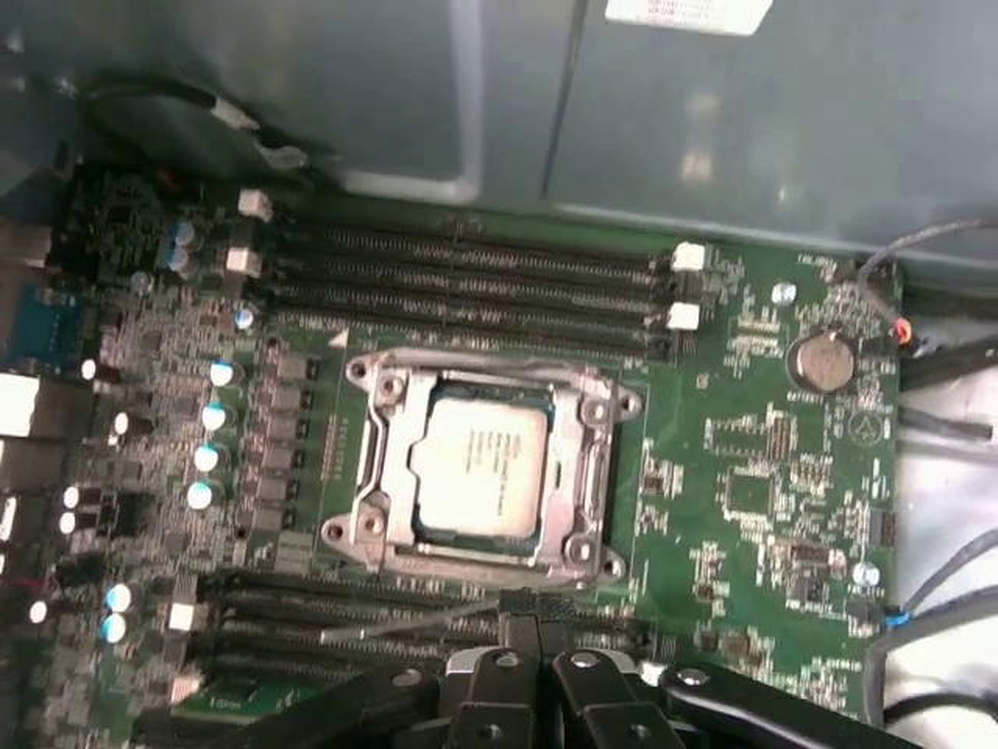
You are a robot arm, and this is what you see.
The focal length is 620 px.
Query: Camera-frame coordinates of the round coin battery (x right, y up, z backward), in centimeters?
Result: (11.4, 0.8, -21.5)
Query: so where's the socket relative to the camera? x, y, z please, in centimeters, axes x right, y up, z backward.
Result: (-0.4, -3.0, -20.7)
